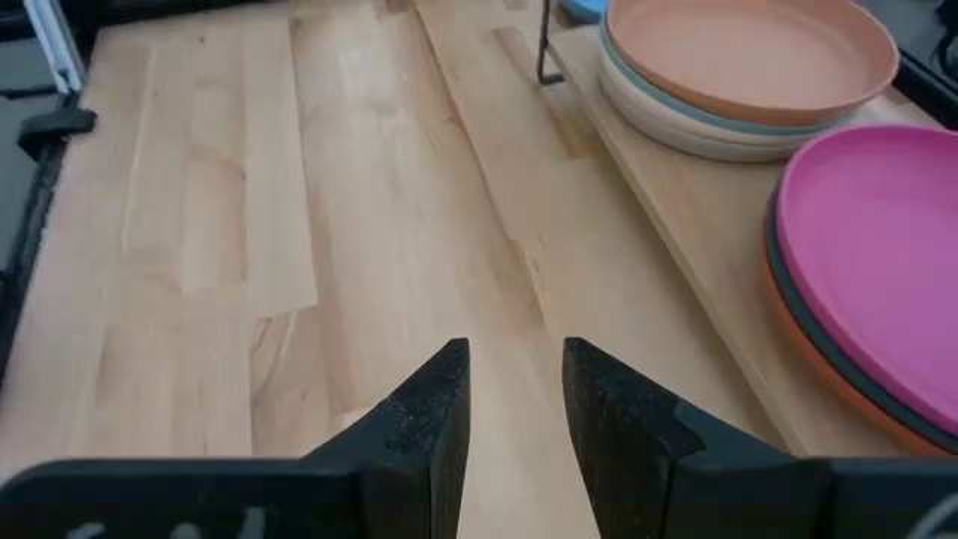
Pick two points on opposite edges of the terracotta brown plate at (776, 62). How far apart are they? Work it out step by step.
Real size ~ 16.3 cm
Edges: (629, 62), (897, 62)
Size in the image = 897 - 629 = 268 px
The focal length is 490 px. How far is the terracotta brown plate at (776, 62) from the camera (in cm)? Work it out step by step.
Distance from the camera = focal length * real size / size in the image = 490 * 16.3 / 268 = 29.8 cm
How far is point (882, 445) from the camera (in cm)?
22.4
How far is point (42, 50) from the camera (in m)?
0.492
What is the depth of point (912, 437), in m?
0.206
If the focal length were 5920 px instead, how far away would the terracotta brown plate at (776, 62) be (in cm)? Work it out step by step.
Distance from the camera = focal length * real size / size in the image = 5920 * 16.3 / 268 = 360.1 cm
